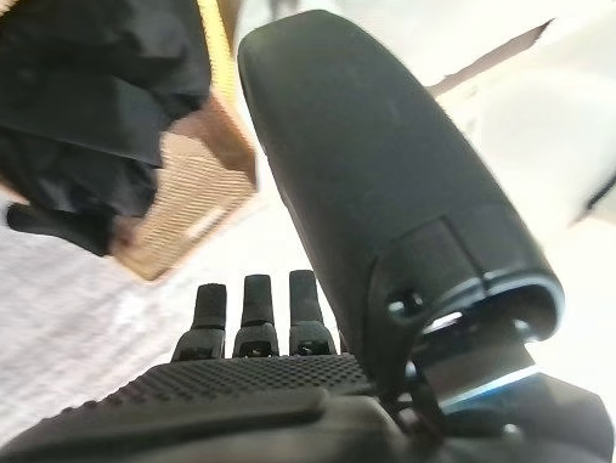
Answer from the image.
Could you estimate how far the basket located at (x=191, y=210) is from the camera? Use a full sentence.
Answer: Along the camera's viewing axis, the basket located at (x=191, y=210) is 80.6 centimeters out.
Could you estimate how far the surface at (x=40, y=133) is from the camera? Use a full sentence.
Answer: Along the camera's viewing axis, the surface at (x=40, y=133) is 51.0 centimeters out.
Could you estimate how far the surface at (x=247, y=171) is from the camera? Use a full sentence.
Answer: Along the camera's viewing axis, the surface at (x=247, y=171) is 84.0 centimeters out.
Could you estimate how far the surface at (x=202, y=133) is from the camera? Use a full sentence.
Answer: Along the camera's viewing axis, the surface at (x=202, y=133) is 75.9 centimeters out.
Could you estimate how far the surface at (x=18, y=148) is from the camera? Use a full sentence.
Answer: Along the camera's viewing axis, the surface at (x=18, y=148) is 52.5 centimeters out.
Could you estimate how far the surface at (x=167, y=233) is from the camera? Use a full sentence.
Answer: Along the camera's viewing axis, the surface at (x=167, y=233) is 79.4 centimeters out.
